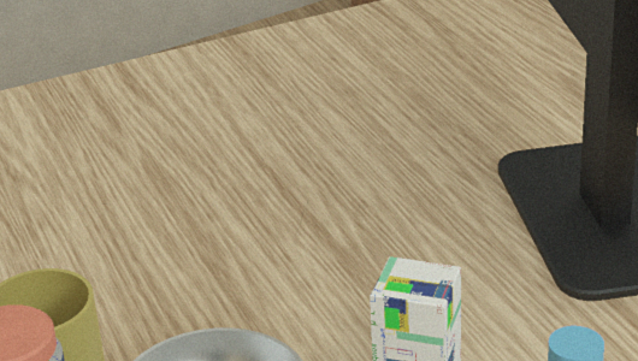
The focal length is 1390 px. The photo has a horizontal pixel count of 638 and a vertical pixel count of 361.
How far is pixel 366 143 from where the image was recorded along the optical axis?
1.285 meters

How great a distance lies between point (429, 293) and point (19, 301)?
0.315 metres

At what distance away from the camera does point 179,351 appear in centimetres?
97.8

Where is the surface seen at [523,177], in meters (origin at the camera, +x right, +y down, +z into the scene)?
(0.177, -0.003, 1.202)

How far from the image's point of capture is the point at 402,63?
55.93 inches

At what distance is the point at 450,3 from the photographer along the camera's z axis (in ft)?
5.051

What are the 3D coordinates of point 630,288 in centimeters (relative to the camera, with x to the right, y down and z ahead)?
(23.7, 8.2, 106.1)

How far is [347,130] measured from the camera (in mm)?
1308

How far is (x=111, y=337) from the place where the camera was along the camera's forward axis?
105.6 cm

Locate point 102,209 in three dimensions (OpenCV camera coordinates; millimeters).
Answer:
(-189, 26, 1211)

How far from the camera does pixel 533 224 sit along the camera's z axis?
3.739 ft

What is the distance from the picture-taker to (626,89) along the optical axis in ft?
3.496

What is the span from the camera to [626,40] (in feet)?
3.422
